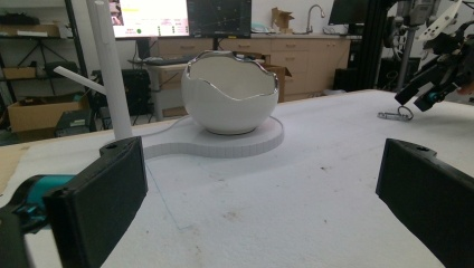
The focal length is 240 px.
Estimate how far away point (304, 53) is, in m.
3.083
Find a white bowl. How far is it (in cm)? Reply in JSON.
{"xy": [229, 87], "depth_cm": 37.9}
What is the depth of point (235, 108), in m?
0.293
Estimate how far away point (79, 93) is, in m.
2.221
